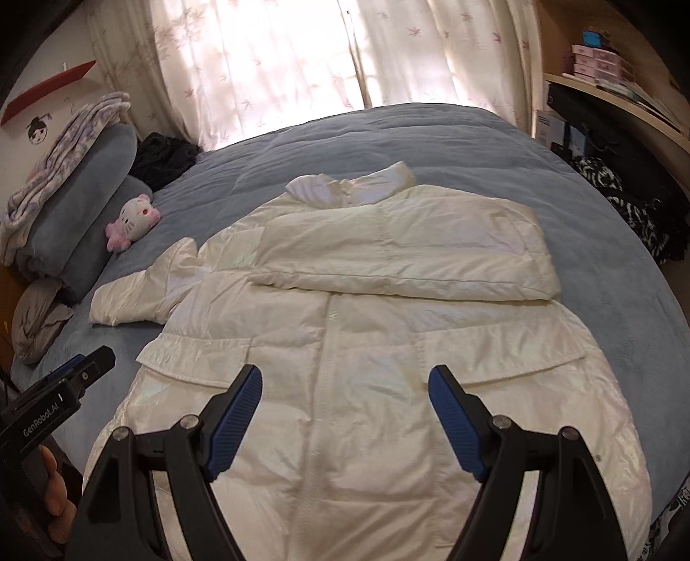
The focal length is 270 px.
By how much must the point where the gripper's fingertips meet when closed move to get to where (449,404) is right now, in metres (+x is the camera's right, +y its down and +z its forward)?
(0.038, 0.004, -0.040)

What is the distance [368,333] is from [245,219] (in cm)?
34.5

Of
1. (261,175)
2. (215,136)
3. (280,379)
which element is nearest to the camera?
(280,379)

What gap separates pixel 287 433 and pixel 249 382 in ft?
0.441

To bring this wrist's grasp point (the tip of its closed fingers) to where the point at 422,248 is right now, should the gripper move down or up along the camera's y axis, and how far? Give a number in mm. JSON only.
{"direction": "up", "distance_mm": 95}

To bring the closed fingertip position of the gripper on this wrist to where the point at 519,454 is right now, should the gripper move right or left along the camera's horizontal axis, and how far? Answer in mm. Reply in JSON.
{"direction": "right", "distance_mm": 48}

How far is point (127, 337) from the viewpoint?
1.202ft

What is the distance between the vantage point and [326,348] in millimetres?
257

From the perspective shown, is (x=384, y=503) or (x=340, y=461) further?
(x=340, y=461)

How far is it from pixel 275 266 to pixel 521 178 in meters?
0.536

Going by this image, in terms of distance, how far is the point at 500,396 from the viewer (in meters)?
0.186

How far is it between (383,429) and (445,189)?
385 mm

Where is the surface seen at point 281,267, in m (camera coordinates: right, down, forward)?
(-0.085, -0.040, 0.339)

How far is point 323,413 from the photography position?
21.2 cm

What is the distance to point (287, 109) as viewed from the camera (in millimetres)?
1061

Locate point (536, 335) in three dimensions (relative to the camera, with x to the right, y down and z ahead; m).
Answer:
(0.188, 0.037, 0.211)

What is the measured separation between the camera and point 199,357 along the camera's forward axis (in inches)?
10.90

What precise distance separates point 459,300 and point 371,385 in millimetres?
128

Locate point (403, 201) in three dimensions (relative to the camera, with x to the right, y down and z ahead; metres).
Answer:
(0.082, -0.139, 0.361)

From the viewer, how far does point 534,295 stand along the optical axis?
23.0 cm

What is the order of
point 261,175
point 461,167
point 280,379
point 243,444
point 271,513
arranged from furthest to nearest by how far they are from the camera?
point 261,175 → point 461,167 → point 280,379 → point 243,444 → point 271,513

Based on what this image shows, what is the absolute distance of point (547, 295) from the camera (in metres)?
0.228

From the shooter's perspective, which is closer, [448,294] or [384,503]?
[384,503]

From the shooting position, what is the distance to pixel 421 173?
509 millimetres

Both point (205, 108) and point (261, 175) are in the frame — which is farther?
point (205, 108)

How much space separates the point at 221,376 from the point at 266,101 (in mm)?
1338

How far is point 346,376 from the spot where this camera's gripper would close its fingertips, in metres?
0.109
